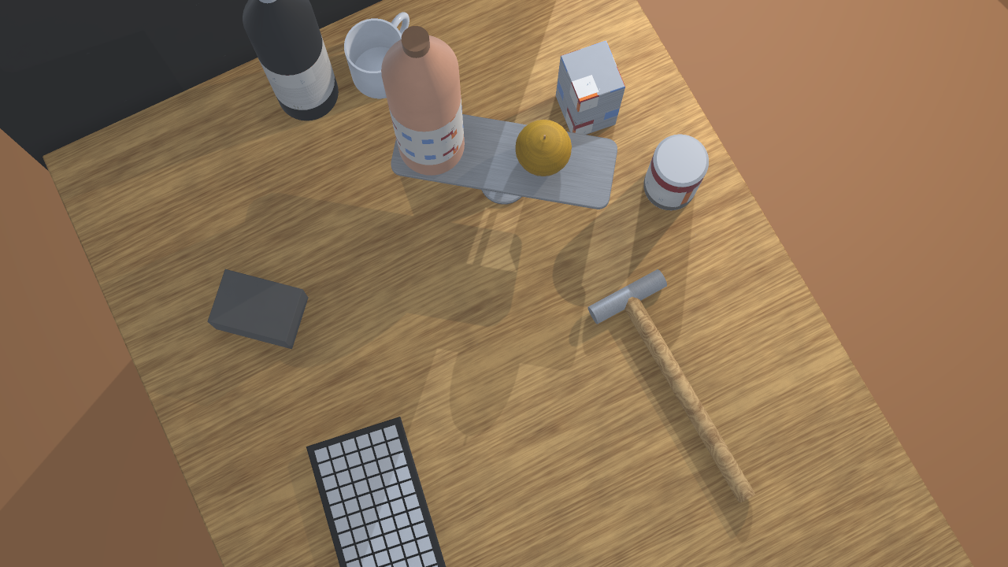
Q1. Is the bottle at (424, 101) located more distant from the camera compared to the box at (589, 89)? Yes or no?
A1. No

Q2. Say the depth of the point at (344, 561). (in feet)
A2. 4.8 feet

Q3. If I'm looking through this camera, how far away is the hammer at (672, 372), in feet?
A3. 5.0 feet

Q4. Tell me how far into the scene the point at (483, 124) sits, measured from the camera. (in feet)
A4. 5.0 feet

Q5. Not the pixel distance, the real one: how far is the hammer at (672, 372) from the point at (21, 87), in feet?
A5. 3.0 feet

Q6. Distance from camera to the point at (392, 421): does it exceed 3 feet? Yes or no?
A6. Yes

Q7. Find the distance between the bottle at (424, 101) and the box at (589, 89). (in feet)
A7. 1.0 feet

